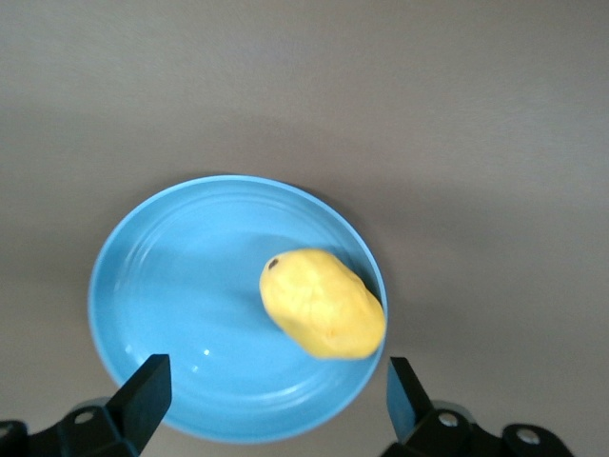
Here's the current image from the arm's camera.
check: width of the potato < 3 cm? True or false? false
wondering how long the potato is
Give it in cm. 9 cm
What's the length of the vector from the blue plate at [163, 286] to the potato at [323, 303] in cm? 12 cm
